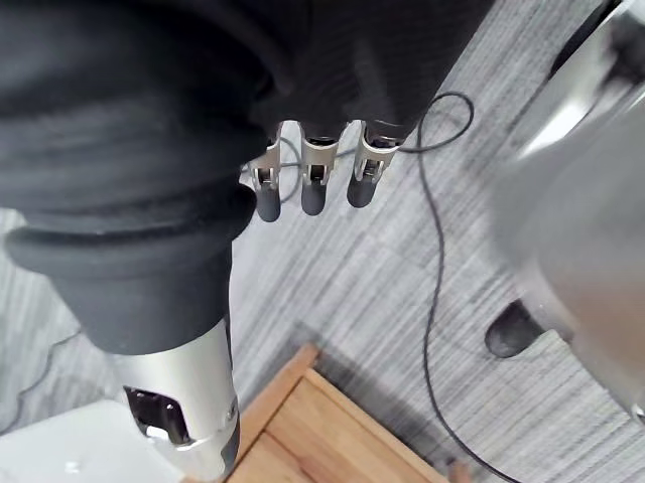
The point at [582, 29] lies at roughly 17.5 in from the camera.
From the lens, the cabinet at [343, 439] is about 18.6 in away.
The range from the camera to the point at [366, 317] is 26.0 in.
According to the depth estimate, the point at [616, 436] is 20.6 in from the camera.
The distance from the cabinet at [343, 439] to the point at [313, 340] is 10.5 in.
